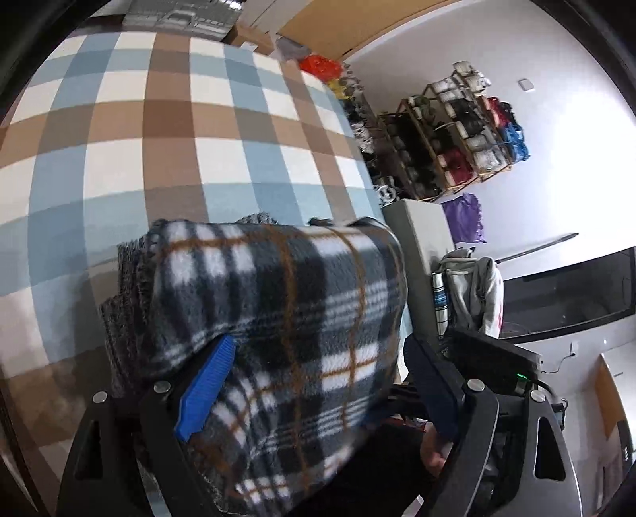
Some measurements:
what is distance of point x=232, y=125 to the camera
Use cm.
24.8 cm or so.
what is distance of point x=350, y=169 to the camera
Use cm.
41.3 cm or so.
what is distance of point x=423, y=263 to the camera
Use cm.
45.6 cm or so.
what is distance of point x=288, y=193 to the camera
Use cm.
29.1 cm or so.
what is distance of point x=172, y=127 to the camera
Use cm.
19.1 cm or so.
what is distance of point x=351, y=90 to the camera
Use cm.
135.3 cm or so.
